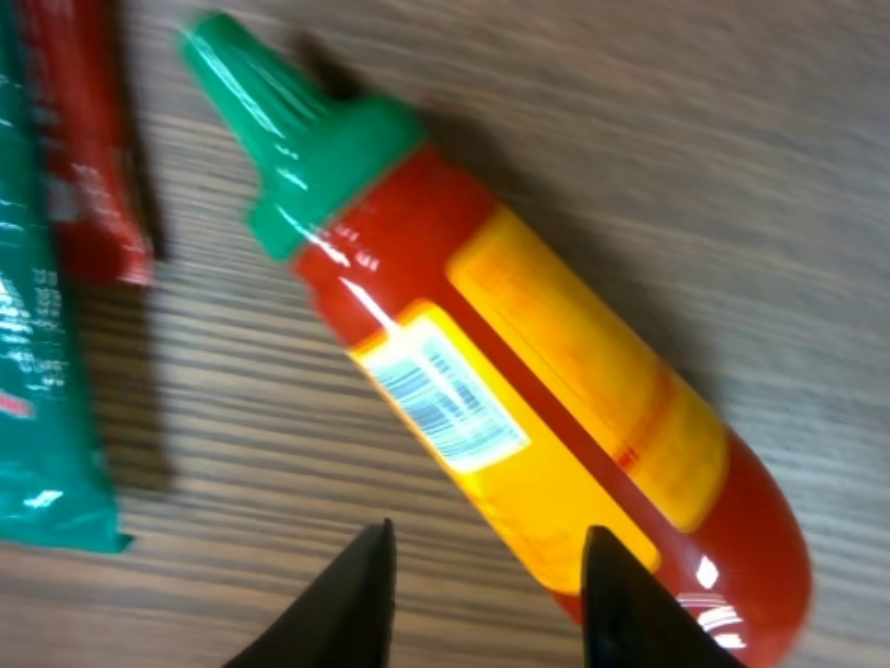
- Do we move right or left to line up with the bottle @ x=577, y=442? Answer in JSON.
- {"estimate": "right"}
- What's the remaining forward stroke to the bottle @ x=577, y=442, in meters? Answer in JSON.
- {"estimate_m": 0.025}
